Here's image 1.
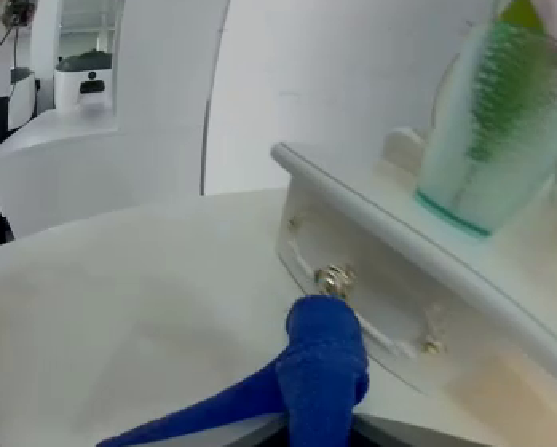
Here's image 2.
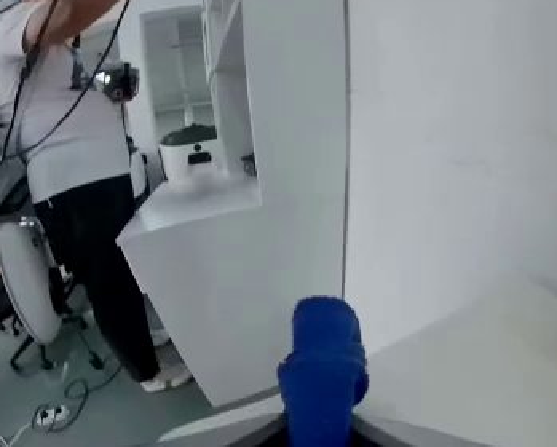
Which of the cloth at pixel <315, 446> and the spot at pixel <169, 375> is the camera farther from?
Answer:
spot at pixel <169, 375>
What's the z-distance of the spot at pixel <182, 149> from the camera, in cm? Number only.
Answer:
170.1
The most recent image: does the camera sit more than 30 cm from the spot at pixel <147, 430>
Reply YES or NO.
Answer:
YES
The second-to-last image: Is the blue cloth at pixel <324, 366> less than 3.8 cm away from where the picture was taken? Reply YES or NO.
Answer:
NO
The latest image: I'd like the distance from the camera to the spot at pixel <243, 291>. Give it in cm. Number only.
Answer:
69.0
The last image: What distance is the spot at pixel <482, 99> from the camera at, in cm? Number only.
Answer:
28.0
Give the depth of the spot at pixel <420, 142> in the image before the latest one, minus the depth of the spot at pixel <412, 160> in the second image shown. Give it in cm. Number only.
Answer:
-24.5
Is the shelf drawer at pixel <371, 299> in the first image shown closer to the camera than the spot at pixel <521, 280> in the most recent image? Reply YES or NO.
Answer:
YES
